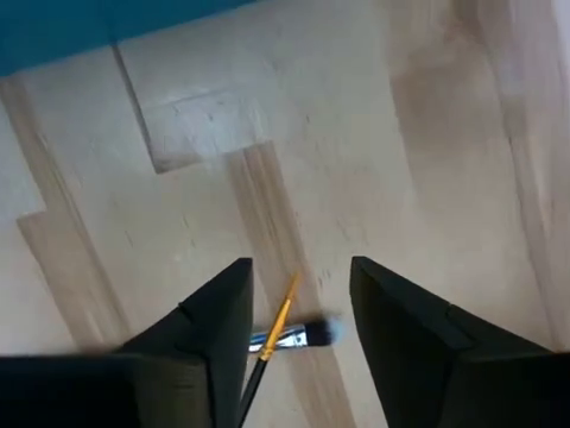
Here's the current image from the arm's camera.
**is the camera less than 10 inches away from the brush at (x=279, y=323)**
Yep.

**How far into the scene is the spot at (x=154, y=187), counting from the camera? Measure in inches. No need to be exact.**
5 inches.

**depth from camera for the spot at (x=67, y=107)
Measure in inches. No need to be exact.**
5 inches.

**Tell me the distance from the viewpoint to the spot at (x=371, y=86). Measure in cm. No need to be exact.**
13 centimetres.

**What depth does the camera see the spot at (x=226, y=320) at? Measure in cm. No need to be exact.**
7 centimetres.

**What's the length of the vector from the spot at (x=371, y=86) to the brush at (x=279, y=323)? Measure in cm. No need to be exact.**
9 centimetres.

